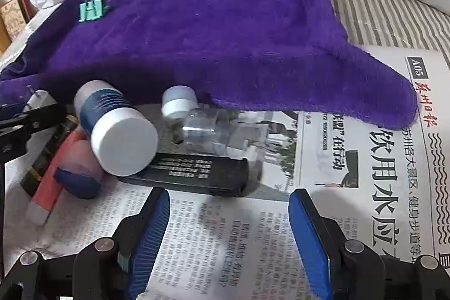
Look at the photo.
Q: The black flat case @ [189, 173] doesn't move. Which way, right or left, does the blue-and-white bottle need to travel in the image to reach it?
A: right
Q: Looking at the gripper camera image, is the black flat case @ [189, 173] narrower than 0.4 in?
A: no
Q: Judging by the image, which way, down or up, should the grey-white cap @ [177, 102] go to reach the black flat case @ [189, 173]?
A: down
